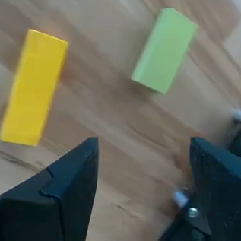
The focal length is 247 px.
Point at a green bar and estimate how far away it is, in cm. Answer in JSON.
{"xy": [163, 49], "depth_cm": 19.2}
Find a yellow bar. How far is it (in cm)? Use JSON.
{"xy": [34, 87], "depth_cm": 16.2}
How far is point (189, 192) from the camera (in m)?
0.25
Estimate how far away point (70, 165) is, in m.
0.08
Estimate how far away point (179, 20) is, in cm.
19.2
